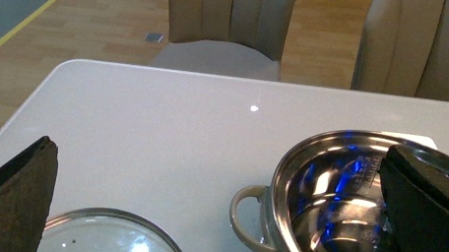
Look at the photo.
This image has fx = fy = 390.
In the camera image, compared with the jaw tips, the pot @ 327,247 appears lower.
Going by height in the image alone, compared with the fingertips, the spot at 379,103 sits higher.
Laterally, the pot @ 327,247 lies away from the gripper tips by 15.1 cm to the right.
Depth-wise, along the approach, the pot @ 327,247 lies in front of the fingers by 19.6 cm.
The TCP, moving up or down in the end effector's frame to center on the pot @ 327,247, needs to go 31.0 cm down.
